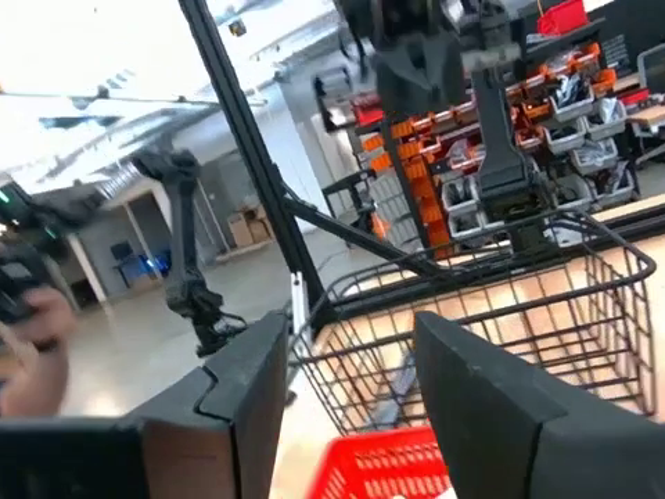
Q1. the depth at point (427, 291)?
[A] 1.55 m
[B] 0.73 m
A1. [B] 0.73 m

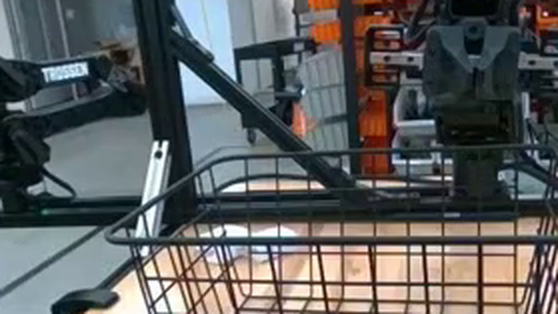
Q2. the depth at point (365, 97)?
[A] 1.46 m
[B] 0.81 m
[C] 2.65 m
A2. [C] 2.65 m

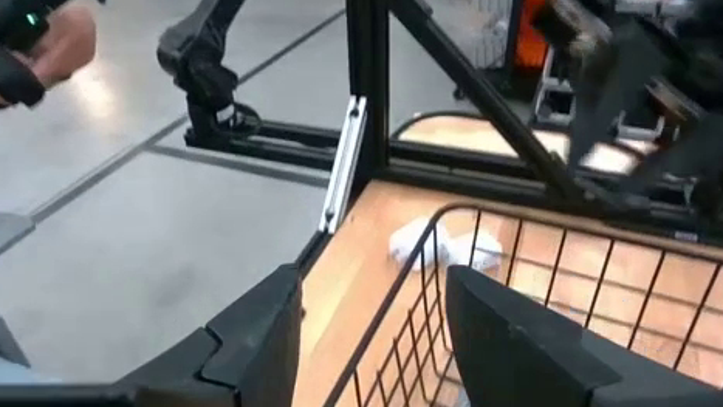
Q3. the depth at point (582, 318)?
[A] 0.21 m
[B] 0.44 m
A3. [B] 0.44 m

